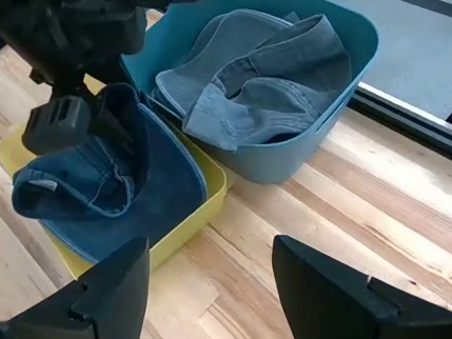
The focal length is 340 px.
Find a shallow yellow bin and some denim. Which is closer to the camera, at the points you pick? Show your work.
Shallow yellow bin: pixel (15, 157), depth: about 45.6 cm
Denim: pixel (109, 191), depth: about 39.6 cm
Compare the depths: 39.6 < 45.6
Answer: denim
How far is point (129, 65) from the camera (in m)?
0.446
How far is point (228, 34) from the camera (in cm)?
44.4
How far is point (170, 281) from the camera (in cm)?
38.6
